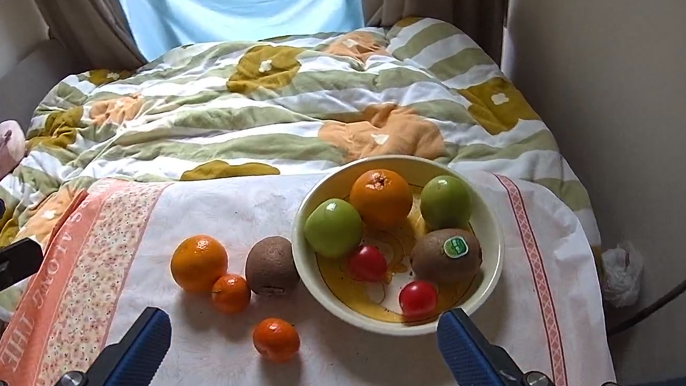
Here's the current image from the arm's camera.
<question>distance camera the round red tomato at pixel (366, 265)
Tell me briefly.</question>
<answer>I'd estimate 27.0 centimeters.</answer>
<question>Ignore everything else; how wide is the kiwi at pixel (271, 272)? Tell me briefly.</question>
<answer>I'd put it at 4.5 centimeters.</answer>
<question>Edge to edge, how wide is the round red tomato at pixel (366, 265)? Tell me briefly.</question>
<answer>Somewhere near 3.6 centimeters.</answer>
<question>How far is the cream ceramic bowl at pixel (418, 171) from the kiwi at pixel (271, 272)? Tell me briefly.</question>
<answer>They're about 19.3 centimeters apart.</answer>
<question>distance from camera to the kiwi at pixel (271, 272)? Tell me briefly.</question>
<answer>I'd say 26.9 centimeters.</answer>
